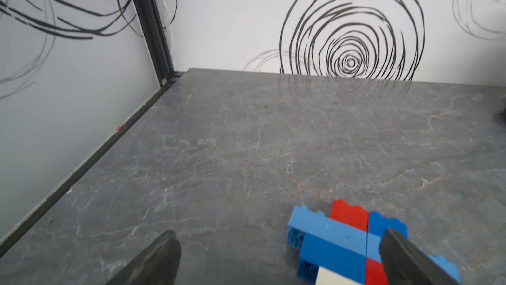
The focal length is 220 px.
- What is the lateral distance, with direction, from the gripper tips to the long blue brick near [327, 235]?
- 3.9 cm right
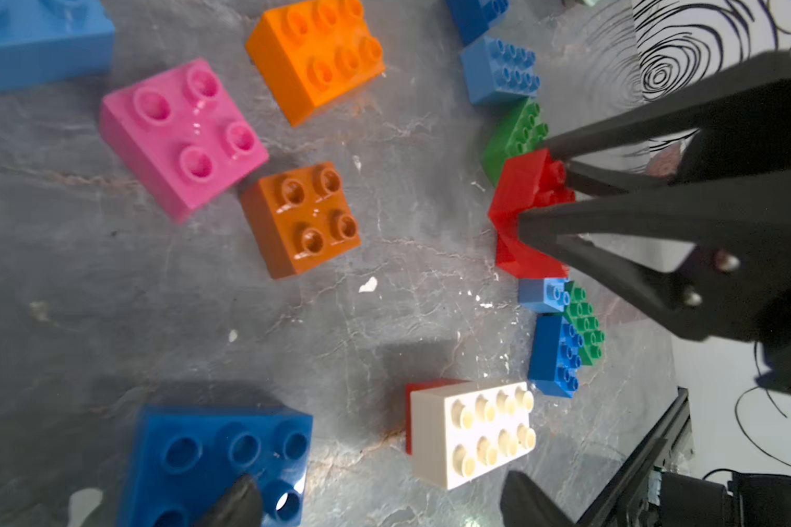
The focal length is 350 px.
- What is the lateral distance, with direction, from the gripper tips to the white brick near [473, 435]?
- 3.8 cm right
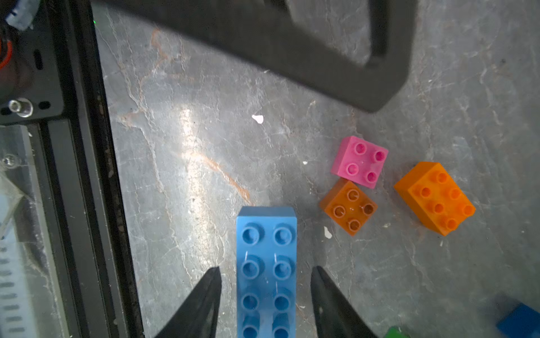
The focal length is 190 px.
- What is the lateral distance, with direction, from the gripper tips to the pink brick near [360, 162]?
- 7.5 cm right
